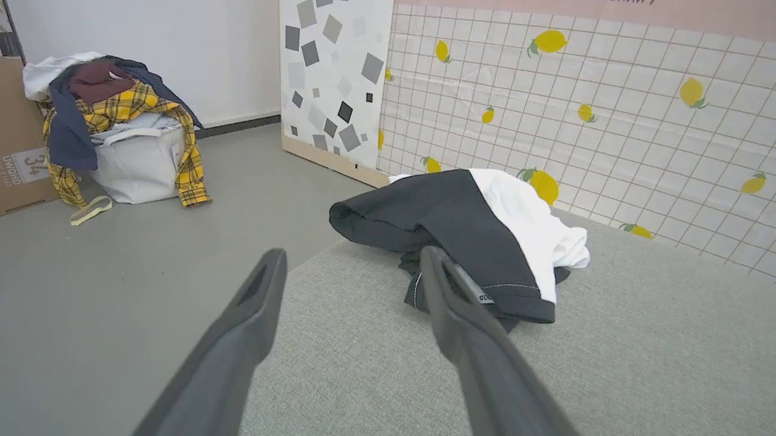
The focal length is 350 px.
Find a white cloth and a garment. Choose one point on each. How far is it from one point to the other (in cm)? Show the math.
White cloth: at (38, 74), depth ~ 89.4 cm
Garment: at (97, 81), depth ~ 94.3 cm
Offset in the image plane ~ 13.5 cm
Depth offset = 94.3 - 89.4 = 4.9 cm
Total distance = sqrt(offset in the image plane**2 + depth offset**2) = sqrt(13.5**2 + 4.9**2) = 14.4 cm
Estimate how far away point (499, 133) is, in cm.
94.2
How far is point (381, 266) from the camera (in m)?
0.36
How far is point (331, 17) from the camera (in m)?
1.14
